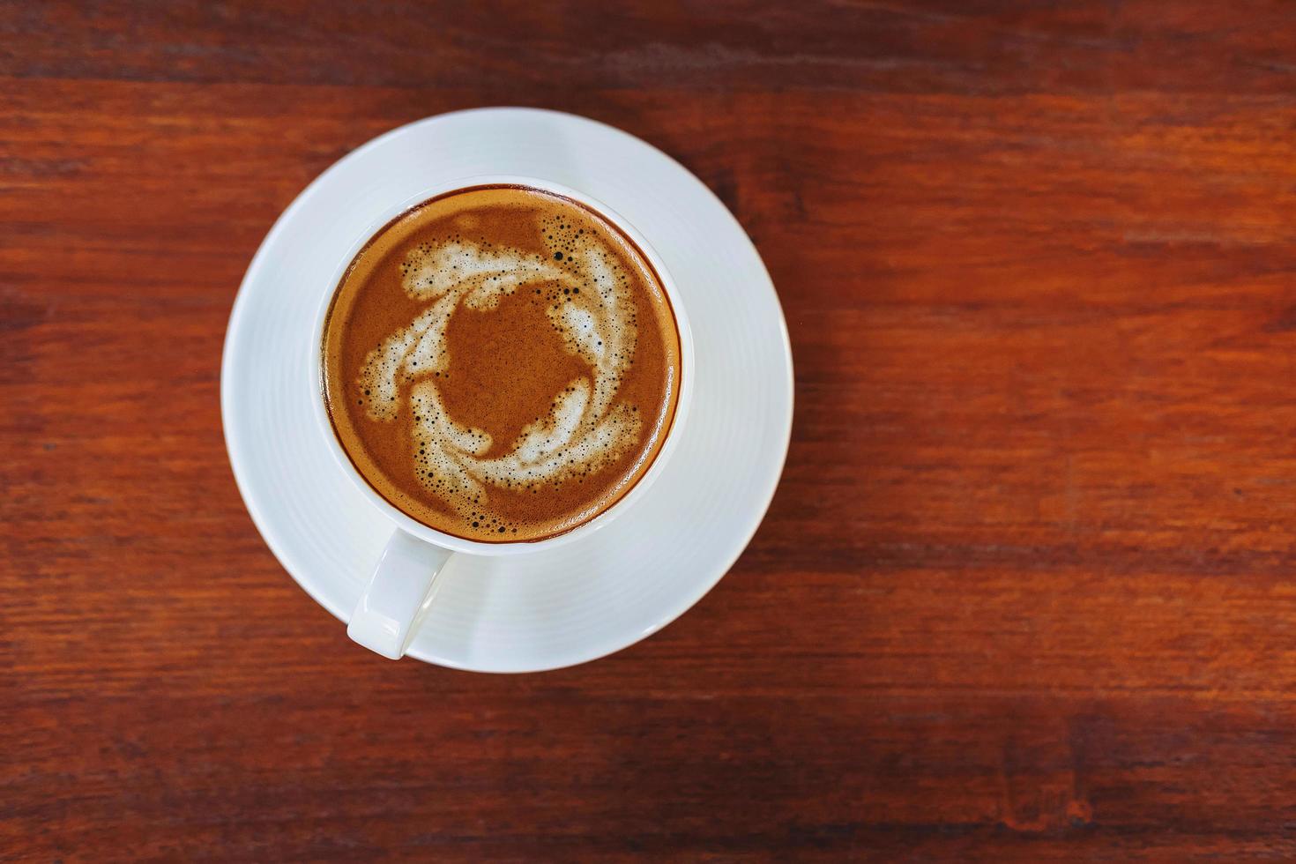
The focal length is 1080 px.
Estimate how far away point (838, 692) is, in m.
0.326
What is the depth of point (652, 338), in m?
0.279
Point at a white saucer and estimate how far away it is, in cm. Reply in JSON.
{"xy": [582, 570], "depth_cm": 29.1}
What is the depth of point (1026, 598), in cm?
32.5
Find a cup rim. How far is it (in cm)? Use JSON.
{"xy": [508, 544], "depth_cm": 26.5}
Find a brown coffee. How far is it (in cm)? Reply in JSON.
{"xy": [501, 364], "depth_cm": 27.7}
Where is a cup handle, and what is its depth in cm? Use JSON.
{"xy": [397, 595], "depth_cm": 25.1}
